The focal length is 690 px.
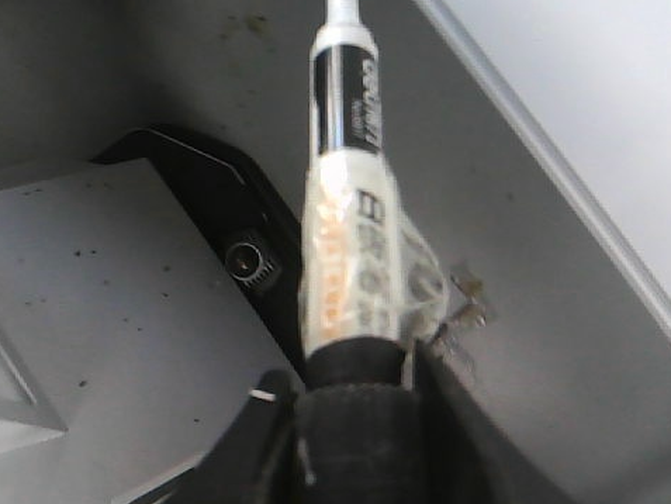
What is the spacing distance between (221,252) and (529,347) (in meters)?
0.47

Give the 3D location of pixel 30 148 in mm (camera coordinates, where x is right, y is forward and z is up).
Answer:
(-497, 1140, 169)

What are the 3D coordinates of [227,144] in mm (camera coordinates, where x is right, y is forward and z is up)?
(-172, 1096, 171)

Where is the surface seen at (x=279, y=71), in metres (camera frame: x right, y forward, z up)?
(-0.088, 1.082, 0.284)

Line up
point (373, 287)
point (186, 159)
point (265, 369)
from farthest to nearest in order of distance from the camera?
point (186, 159)
point (265, 369)
point (373, 287)

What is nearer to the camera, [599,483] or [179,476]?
[179,476]

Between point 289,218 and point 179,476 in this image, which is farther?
point 289,218

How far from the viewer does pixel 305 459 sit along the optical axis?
0.332 feet

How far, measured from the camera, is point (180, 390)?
27.46 inches

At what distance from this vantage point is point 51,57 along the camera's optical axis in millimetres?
1131

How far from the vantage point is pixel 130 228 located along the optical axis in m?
0.79

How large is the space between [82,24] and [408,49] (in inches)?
20.79

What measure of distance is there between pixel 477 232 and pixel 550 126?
67.1 centimetres

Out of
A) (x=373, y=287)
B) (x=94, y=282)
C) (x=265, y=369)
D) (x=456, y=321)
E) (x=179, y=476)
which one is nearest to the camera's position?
(x=373, y=287)

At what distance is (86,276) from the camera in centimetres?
68.4

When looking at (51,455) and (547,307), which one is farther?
(547,307)

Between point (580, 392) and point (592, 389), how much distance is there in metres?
0.02

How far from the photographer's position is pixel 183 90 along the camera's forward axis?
110.6 centimetres

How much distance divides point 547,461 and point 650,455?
0.14 meters

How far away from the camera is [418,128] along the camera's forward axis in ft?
3.45

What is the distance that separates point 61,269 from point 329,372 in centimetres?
60.7

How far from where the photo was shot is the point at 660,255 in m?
0.36

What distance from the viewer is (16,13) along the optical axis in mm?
1135
